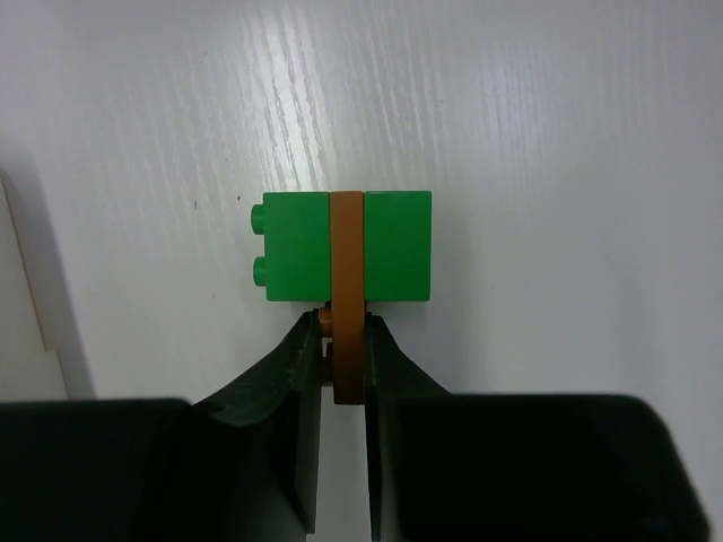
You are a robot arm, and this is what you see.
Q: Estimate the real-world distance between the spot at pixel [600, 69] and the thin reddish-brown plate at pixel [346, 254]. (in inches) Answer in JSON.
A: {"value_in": 4.5}
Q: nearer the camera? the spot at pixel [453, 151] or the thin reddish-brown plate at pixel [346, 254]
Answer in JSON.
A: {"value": "thin reddish-brown plate at pixel [346, 254]"}
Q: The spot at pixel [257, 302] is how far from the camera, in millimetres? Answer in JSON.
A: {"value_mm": 157}
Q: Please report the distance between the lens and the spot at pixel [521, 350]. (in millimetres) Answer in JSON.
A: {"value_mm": 164}
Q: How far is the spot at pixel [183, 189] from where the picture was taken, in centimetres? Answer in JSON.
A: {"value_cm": 15.2}
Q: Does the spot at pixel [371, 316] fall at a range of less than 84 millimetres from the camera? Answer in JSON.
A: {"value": false}
